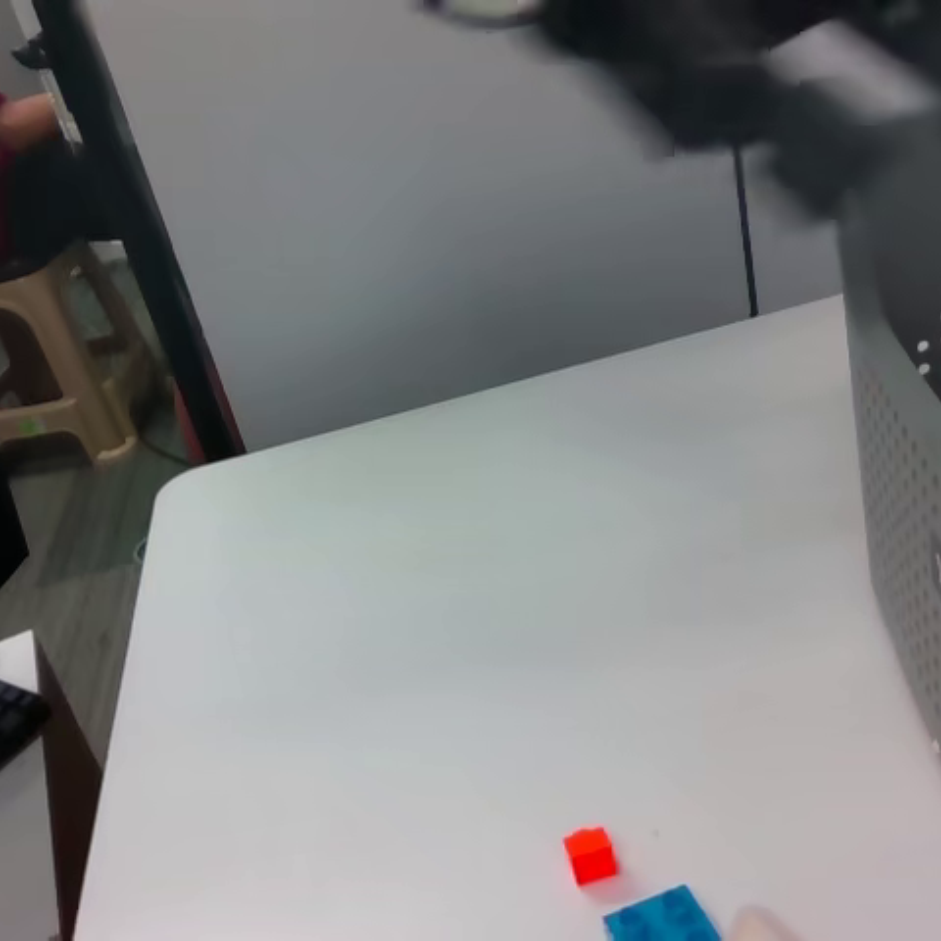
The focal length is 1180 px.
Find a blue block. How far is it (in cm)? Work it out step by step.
Location: (675, 906)
Edge pixels: (610, 913), (704, 913)
Size in pixels = 704 - 610 = 94 px
Actual size ≈ 3.0 cm
Depth = focal length · actual size / size in pixels = 1180 · 3.0 / 94 = 37.7 cm
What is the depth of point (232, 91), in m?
0.797
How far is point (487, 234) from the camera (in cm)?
84.0
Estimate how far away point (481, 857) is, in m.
0.449
